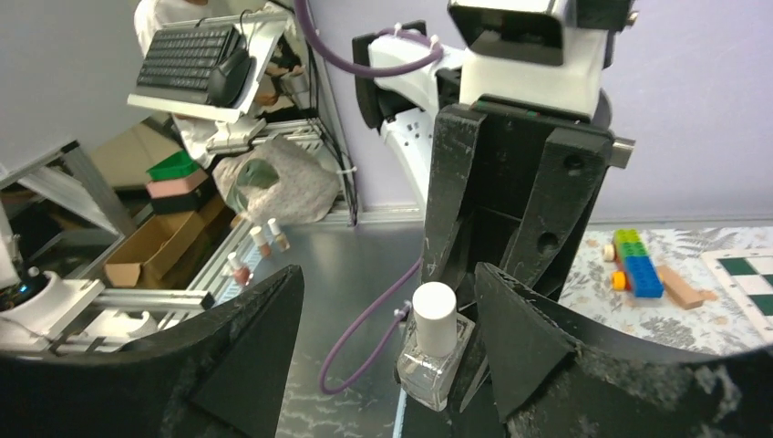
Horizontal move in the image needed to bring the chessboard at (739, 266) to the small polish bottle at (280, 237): left.
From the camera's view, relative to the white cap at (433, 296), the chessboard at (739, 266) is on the right.
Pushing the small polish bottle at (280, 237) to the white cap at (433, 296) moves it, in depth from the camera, closer
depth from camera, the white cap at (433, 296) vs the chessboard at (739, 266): closer
